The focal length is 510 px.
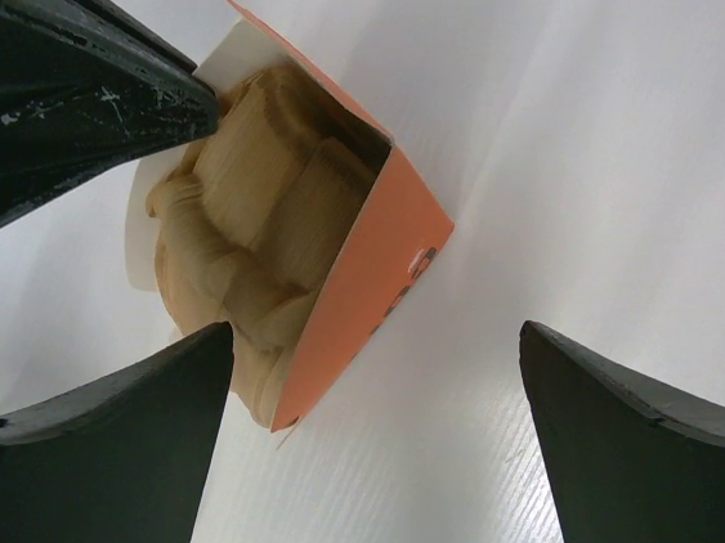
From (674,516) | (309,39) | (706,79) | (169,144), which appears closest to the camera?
(674,516)

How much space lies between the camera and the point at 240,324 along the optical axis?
0.15 meters

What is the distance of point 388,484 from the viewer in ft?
0.78

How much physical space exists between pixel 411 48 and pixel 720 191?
0.15 metres

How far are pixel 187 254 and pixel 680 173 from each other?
202mm

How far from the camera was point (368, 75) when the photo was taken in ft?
0.81

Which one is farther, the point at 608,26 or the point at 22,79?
the point at 608,26

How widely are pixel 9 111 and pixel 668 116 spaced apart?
0.23 meters

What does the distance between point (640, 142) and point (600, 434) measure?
16.9cm

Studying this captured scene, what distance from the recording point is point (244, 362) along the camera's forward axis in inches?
5.95

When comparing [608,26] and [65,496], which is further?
[608,26]

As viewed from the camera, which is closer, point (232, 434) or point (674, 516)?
point (674, 516)

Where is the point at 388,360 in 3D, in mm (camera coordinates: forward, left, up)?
(239, -12, -42)

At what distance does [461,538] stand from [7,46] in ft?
0.79

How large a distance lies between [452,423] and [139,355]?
16.6 cm

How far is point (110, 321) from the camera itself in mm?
274

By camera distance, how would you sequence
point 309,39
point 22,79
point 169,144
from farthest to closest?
point 309,39
point 169,144
point 22,79

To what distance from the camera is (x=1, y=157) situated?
0.11m

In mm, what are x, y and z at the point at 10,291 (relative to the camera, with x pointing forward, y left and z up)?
(290, 200, -11)

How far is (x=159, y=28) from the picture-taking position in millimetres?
274

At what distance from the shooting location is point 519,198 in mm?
227

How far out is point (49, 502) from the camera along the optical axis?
69mm

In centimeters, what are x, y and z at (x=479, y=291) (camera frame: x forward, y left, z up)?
(23.0, -5.4, -0.9)
